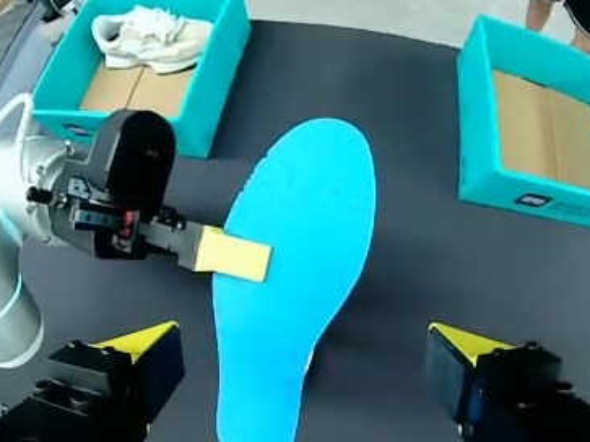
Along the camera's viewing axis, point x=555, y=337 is 0.455 metres out.
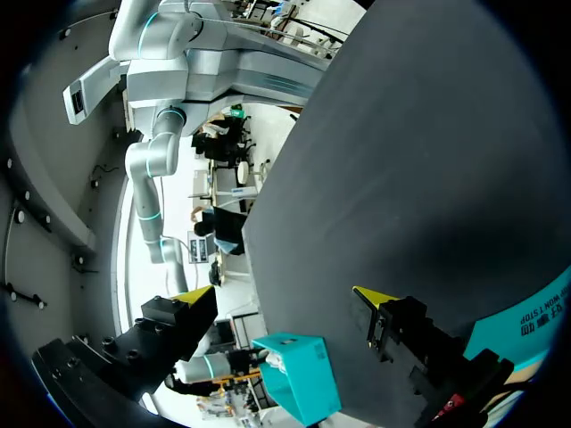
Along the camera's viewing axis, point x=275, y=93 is 0.719 metres out.
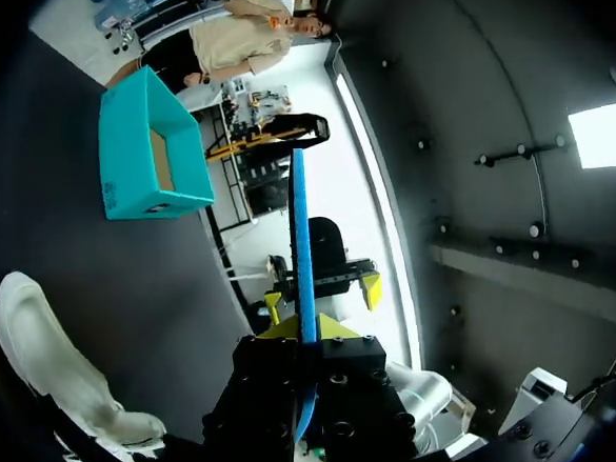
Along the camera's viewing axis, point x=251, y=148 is 2.344 metres out.
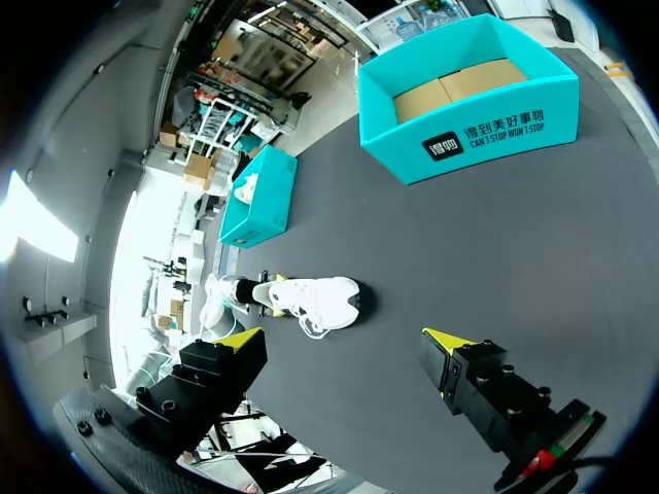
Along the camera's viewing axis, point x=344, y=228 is 0.498 metres out.
